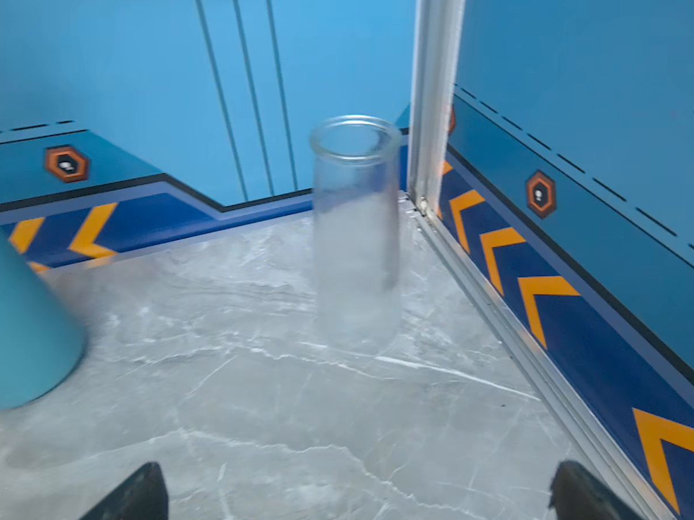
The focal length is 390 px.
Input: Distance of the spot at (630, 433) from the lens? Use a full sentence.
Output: From where the picture was taken, the spot at (630, 433) is about 343mm away.
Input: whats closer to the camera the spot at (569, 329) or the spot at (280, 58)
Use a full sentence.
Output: For the spot at (569, 329) versus the spot at (280, 58), closer to the camera is the spot at (569, 329).
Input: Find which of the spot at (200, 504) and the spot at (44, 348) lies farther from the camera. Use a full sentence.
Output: Seen from the camera, of the spot at (200, 504) and the spot at (44, 348) the further one is the spot at (44, 348).
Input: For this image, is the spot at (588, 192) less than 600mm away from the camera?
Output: yes
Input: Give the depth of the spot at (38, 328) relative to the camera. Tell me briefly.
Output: The depth of the spot at (38, 328) is 347mm.
